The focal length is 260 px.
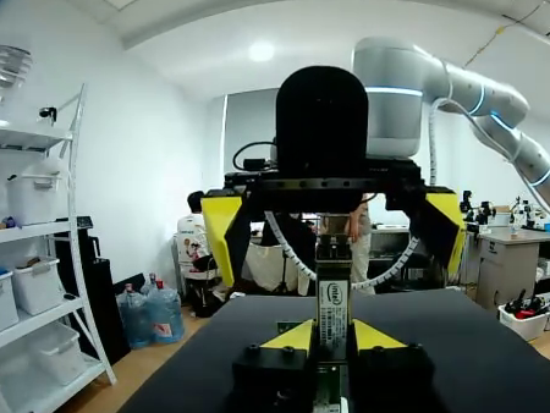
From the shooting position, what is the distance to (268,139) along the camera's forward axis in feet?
10.683

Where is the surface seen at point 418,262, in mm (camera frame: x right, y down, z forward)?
(1156, 450, 1821)

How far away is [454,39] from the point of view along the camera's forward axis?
5.245ft

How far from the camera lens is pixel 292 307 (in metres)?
0.642

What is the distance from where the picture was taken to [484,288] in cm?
149.0

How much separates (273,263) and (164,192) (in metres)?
1.660

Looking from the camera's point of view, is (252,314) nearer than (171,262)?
Yes

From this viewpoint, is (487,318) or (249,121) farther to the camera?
(249,121)

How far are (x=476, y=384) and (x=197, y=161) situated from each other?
11.601 feet

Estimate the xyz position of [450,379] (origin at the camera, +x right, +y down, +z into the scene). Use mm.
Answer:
(248, 262, 252)

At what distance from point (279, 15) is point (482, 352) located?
234.7 centimetres

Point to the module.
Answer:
(333, 299)

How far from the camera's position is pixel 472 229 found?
170.5cm

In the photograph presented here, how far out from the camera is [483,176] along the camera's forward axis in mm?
2435

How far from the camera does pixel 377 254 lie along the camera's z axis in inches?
104.70

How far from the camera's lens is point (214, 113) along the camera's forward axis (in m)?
3.481

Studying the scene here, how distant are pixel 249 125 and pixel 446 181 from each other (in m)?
2.634

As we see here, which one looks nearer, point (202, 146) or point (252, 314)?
point (252, 314)
